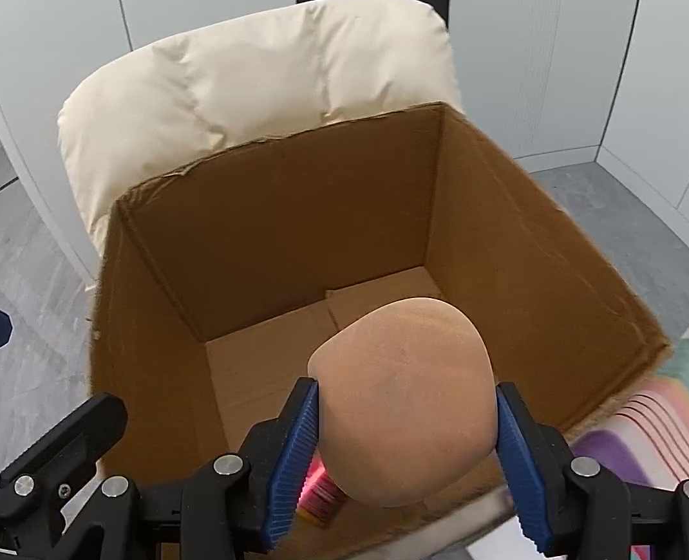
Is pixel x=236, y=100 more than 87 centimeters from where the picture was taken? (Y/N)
N
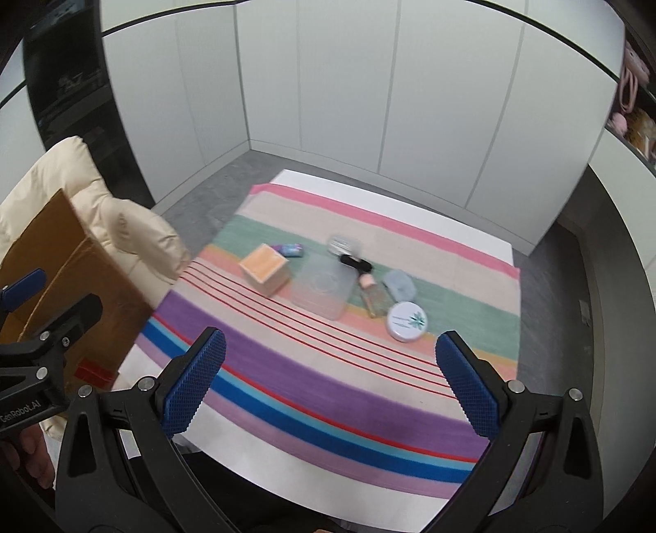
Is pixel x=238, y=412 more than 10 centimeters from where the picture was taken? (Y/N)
Y
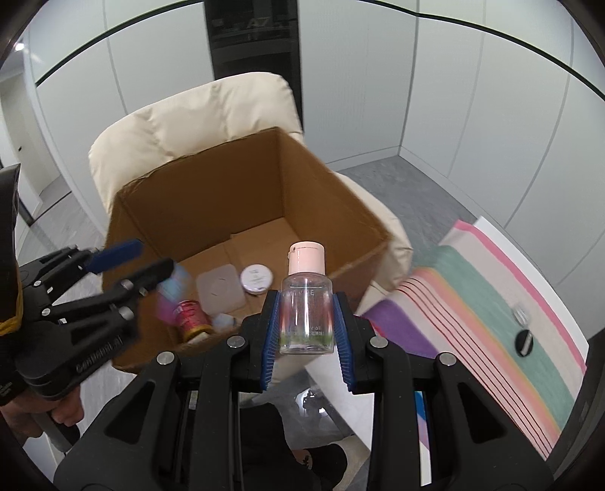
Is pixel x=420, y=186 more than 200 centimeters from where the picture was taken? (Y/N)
N
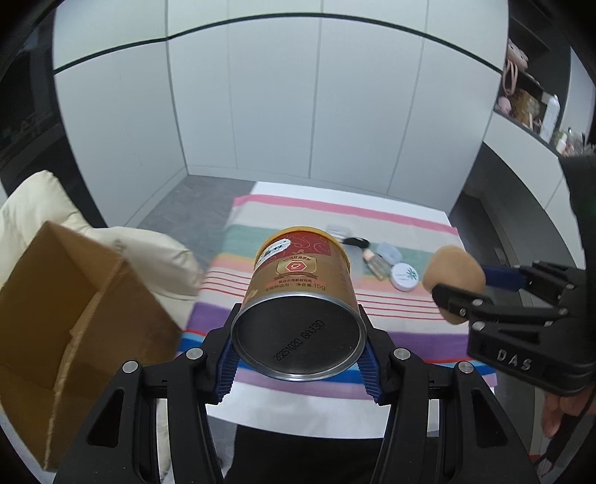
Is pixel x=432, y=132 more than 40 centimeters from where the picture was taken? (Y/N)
Y
